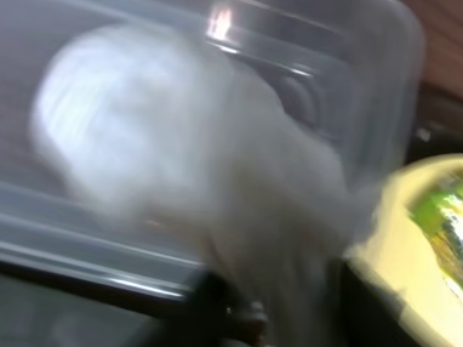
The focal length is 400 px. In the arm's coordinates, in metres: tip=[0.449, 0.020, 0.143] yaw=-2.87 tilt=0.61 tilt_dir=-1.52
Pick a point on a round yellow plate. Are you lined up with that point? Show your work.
Round yellow plate: at (394, 259)
Going straight down, the gripper lands at: (238, 228)
Error right in the image: about 0.098 m
Error up in the image: about -0.019 m
Image right, in the arm's axes = (cos(yaw), sin(yaw)) = (cos(-2.87), sin(-2.87)) = (-0.963, -0.268)
Image up, in the arm's axes = (-sin(yaw), cos(yaw)) = (0.268, -0.963)
Move = error right * image right + error up * image up = 0.098 * (-0.963, -0.268) + (-0.019) * (0.268, -0.963) = (-0.099, -0.008) m
Target = tip + move = (0.449, 0.020) + (-0.099, -0.008) = (0.350, 0.012) m
Length of the move = sqrt((-0.099)^2 + (-0.008)^2) = 0.099 m
Lined up (within 0.02 m)? 0.099 >= 0.02, so no
